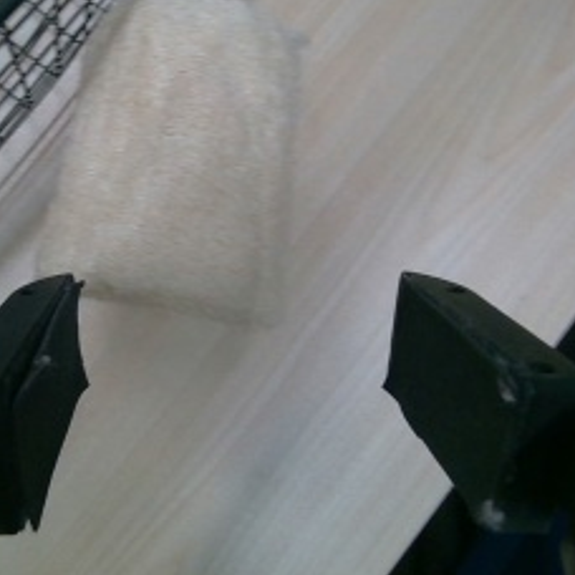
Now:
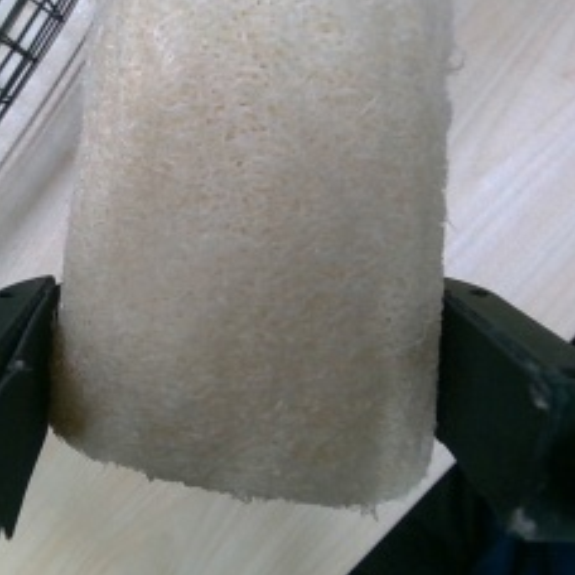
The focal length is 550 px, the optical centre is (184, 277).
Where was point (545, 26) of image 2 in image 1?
[468, 116]
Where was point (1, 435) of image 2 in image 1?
on the gripper
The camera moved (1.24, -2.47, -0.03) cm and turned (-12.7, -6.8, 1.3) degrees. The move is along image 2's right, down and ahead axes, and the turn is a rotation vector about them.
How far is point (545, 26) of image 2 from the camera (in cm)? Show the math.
In image 1: (468, 116)
Lens distortion: small
Without the rotation = (468, 116) rotated by (12.7, 6.8, -1.3) degrees = (587, -56)
Parallax in y = -56 - 26 = -82 px
Pixels from centre = -56 - 277 = -333 px
Depth = (focal length * move down - pixels from centre * move ahead) / parallax = (550 * (-2.47) - (-333) * (-0.03)) / (-82) = (-1358.5 - 9.99) / (-82) = -1368.49 / (-82) = 16.7 cm
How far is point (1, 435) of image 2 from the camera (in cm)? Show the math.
In image 1: it moves with the camera, so can't triangulate
Depth by eye: about 7.2 cm
